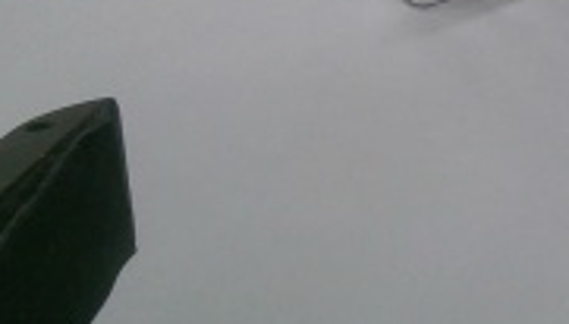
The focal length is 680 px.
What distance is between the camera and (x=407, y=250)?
0.755 ft

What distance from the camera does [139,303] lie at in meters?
0.222

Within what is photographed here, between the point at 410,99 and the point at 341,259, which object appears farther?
the point at 410,99

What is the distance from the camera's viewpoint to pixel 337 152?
0.273 metres

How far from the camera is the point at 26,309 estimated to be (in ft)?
0.247

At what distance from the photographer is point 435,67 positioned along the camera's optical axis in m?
0.317

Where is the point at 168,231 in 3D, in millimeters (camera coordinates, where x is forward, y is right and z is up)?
(245, -38, -23)

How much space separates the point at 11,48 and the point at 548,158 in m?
0.257

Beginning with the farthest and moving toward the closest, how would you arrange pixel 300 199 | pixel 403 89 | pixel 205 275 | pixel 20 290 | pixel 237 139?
pixel 403 89 → pixel 237 139 → pixel 300 199 → pixel 205 275 → pixel 20 290

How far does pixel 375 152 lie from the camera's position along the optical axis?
0.890ft

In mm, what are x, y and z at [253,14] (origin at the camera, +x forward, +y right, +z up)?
(368, -16, 80)

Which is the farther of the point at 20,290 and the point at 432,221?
the point at 432,221

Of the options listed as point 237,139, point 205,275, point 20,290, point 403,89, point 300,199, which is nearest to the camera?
point 20,290

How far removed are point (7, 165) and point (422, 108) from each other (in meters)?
0.233

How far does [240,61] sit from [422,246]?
0.143 meters

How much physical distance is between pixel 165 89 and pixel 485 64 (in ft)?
0.493

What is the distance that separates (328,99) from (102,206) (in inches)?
8.61

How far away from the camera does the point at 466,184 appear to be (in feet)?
0.832

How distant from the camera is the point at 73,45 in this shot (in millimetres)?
349

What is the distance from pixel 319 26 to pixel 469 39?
79mm

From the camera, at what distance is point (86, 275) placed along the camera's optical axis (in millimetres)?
87

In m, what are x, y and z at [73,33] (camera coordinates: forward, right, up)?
(0.358, -0.105, 0.066)

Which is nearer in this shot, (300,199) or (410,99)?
(300,199)
